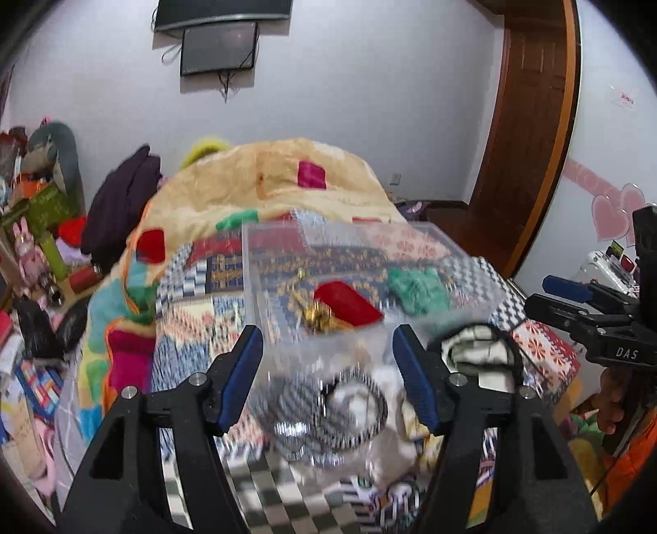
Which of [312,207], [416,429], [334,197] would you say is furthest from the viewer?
[334,197]

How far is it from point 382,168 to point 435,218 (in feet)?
2.101

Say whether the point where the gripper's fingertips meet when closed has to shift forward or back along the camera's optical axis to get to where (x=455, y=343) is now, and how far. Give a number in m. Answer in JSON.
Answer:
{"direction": "forward", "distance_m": 0.071}

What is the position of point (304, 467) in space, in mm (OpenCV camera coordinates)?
(-17, 143, 135)

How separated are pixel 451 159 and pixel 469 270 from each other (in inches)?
78.19

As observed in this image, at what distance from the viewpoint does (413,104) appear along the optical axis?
141.8cm

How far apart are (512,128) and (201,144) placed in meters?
2.251

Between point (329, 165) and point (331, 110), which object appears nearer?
point (329, 165)

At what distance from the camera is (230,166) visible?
0.614 metres

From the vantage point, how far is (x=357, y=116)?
138.4 centimetres

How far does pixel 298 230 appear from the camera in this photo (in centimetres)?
28.3

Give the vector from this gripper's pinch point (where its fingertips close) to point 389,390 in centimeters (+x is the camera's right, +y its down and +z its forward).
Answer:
(4.6, 6.0, 3.9)

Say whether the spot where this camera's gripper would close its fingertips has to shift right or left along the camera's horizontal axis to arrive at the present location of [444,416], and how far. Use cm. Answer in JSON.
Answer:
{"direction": "right", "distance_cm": 3.5}

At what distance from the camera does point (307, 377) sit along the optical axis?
152mm

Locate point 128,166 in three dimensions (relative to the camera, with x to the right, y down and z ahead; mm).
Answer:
(-659, -326, 589)

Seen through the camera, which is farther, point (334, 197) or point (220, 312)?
point (334, 197)

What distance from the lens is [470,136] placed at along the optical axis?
5.621 ft

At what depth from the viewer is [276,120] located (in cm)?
125.2

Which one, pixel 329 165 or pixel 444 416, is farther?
pixel 329 165

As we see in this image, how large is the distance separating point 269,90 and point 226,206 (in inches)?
38.75

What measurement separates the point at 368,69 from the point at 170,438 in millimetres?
1737

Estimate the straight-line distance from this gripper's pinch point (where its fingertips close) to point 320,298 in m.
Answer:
0.133

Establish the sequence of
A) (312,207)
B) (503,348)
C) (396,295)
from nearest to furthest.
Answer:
(503,348) < (396,295) < (312,207)

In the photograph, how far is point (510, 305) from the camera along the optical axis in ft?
1.084

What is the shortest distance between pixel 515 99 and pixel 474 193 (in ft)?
3.324

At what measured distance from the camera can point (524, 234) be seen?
3.387 feet

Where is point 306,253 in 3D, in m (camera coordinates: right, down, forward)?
(-0.027, -0.015, 0.309)
